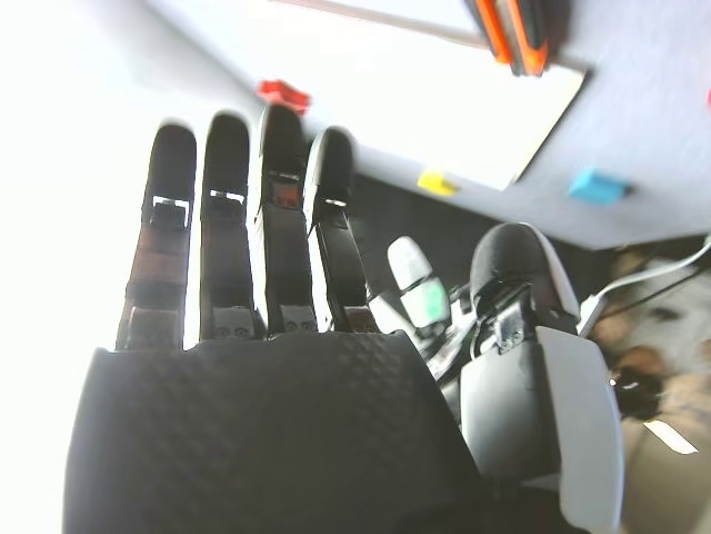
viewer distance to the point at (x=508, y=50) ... 20.2 cm
